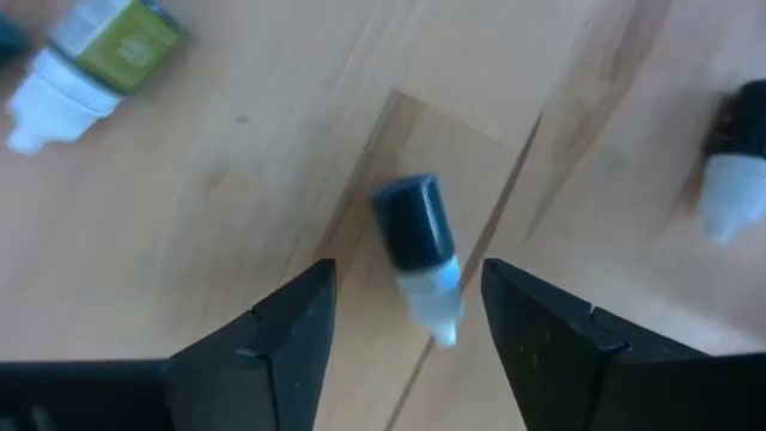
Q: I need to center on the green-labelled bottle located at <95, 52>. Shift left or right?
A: left
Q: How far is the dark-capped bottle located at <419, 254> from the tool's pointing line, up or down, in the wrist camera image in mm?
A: up 10
